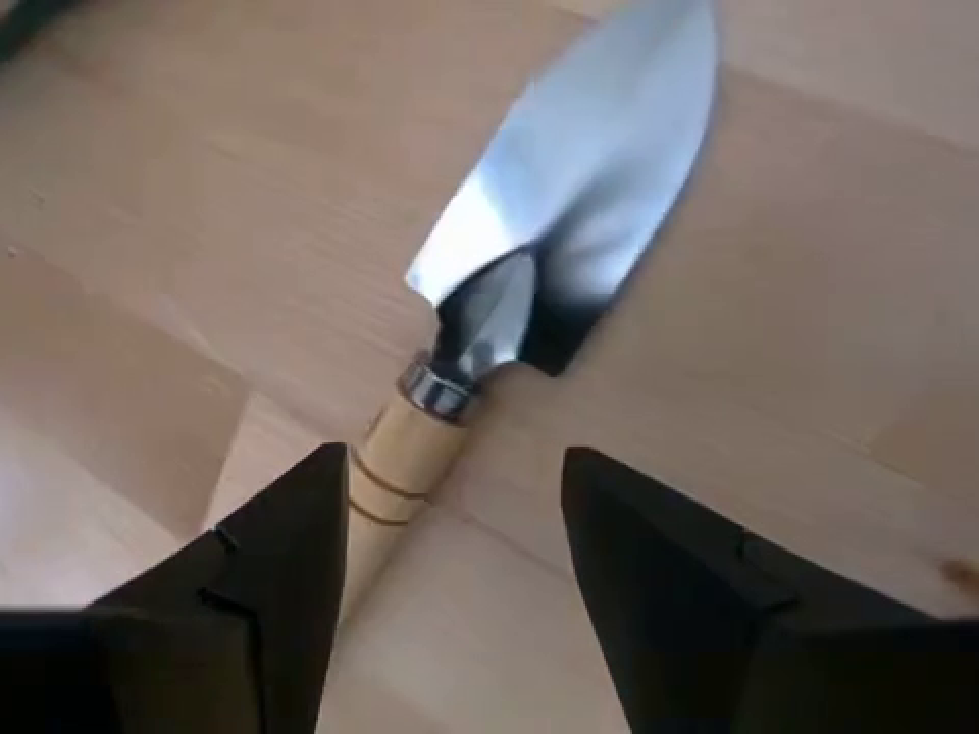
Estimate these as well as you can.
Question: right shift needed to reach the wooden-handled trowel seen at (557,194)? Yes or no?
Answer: Yes

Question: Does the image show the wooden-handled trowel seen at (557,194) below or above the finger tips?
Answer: Above

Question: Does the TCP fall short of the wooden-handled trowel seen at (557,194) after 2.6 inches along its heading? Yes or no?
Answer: No

